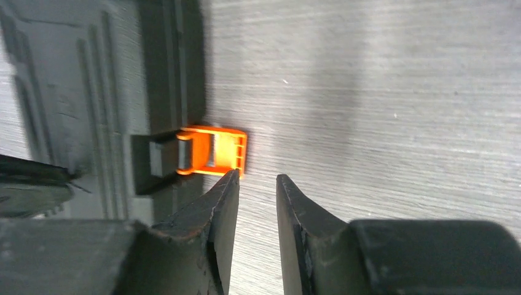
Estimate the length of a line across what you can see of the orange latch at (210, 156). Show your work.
Physical span ≈ 3.7 cm
Endpoints: (209, 174), (212, 126)
Span in the image = √((212 - 209)² + (174 - 126)²) = 48 px
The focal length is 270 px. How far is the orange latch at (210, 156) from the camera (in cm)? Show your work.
Distance = focal length · physical span / span in the image = 270 · 3.7 / 48 = 20.8 cm
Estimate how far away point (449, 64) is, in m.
0.14
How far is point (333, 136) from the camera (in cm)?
17.3
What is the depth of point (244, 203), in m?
0.22
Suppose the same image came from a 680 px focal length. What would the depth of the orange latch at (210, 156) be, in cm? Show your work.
Distance = focal length · physical span / span in the image = 680 · 3.7 / 48 = 52.4 cm
